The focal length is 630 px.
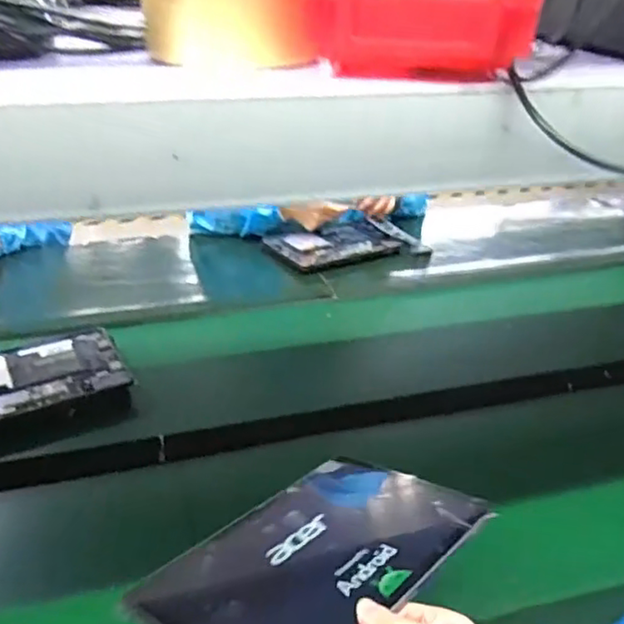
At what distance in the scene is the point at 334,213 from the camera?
130.6 cm

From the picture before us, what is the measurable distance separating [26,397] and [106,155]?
61.8 centimetres

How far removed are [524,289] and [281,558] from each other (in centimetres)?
82.9

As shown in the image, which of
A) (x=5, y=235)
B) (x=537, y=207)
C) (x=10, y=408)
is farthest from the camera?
(x=537, y=207)

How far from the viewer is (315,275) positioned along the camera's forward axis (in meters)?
1.173

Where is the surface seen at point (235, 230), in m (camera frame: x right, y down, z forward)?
(-0.154, -0.160, 1.327)

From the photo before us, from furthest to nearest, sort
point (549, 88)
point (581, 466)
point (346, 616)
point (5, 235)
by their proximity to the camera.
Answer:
point (5, 235)
point (581, 466)
point (346, 616)
point (549, 88)

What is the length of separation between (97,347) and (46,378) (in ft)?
0.280

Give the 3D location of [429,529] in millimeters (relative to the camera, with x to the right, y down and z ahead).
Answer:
(92, 171, 478)

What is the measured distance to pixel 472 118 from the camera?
1.044ft

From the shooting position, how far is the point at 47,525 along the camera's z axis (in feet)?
2.256

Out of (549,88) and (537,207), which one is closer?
(549,88)

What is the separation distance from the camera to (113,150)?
0.907 ft

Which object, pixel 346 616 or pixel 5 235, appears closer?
pixel 346 616

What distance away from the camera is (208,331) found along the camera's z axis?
3.323ft

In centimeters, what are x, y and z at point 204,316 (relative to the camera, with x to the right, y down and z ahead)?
(-17.3, 1.1, 103.3)

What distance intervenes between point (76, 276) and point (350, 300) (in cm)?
64.2

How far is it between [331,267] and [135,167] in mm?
921

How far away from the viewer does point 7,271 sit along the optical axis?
49.66 inches

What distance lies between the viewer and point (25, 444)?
30.94 inches

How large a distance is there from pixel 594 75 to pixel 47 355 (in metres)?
0.772

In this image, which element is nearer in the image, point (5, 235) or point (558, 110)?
point (558, 110)

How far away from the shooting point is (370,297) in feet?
3.639
